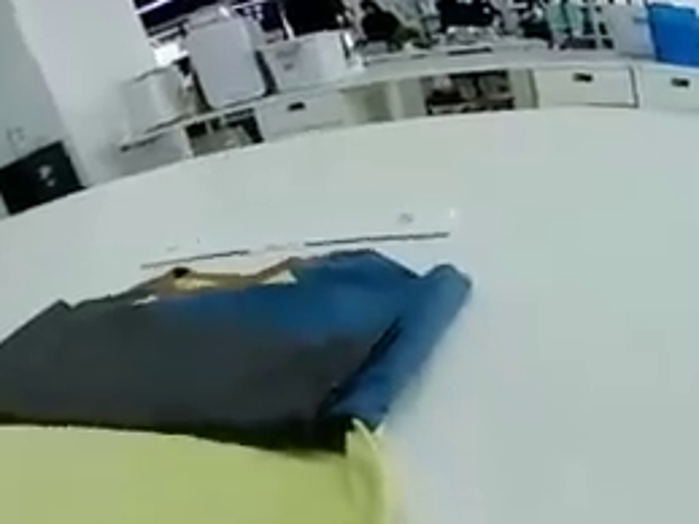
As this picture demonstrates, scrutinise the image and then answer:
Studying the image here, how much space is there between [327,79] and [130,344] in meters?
2.179

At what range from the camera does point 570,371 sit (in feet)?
0.821

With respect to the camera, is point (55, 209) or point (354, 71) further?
point (354, 71)

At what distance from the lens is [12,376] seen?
33.0cm

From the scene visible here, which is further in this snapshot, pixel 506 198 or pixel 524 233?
pixel 506 198

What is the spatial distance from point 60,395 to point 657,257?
389mm

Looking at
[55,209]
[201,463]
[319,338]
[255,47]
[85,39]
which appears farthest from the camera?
[85,39]

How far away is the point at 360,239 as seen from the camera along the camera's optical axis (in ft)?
1.486

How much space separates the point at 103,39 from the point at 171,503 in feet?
10.290

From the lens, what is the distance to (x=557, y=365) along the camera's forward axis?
255mm

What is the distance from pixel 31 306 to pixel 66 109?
7.864 feet

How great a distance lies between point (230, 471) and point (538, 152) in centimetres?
53.2

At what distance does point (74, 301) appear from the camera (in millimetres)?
483

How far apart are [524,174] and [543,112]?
15.30 inches

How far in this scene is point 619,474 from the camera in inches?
7.42

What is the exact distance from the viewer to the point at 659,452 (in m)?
0.194

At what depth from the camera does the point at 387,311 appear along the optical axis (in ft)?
1.021

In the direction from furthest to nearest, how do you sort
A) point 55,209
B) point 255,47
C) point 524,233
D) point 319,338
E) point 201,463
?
point 255,47, point 55,209, point 524,233, point 319,338, point 201,463

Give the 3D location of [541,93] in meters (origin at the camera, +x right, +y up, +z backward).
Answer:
(0.767, 0.691, -2.091)

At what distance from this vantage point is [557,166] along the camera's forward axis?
562 mm

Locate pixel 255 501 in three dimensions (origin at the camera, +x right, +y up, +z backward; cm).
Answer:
(-3.4, -8.9, -19.7)

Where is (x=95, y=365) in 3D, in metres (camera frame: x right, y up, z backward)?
(-0.155, -0.061, -0.321)

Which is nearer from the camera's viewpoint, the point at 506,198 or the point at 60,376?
the point at 60,376
